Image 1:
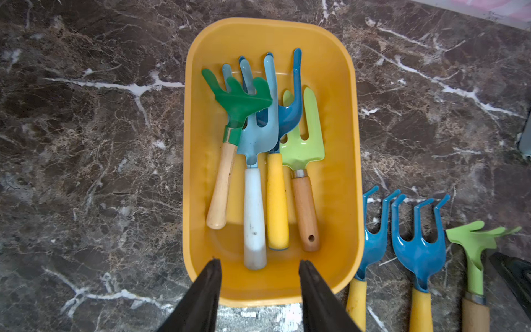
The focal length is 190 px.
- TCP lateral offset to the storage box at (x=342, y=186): 0.087 metres to the right
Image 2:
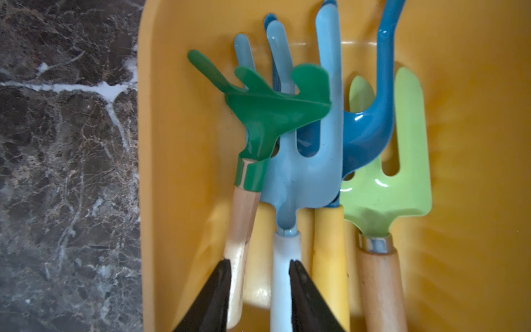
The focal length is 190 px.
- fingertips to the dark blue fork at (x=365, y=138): 0.092 metres
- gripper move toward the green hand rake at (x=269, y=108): 0.005 metres to the right, 0.067 metres up, 0.047 metres forward
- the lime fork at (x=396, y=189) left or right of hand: right
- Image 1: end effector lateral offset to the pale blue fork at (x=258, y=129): 0.003 metres to the left
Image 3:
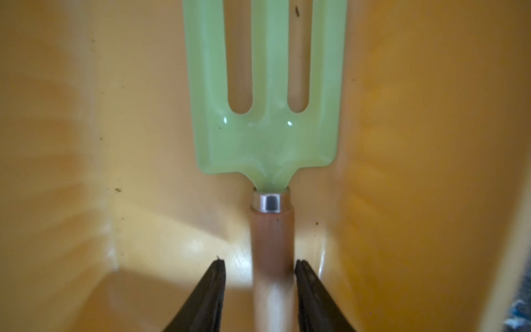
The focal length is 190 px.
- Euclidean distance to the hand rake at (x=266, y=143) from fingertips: 0.061 metres
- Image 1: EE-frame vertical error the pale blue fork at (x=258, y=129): 0.025 metres up
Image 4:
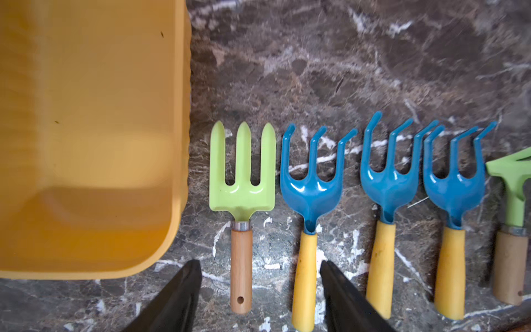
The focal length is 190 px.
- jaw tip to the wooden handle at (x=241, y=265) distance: 0.100 metres
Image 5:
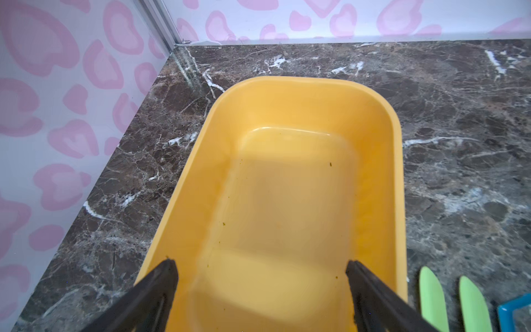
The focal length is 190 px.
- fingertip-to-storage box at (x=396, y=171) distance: 0.110 metres
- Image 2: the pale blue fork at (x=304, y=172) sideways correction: 0.027 metres to the right
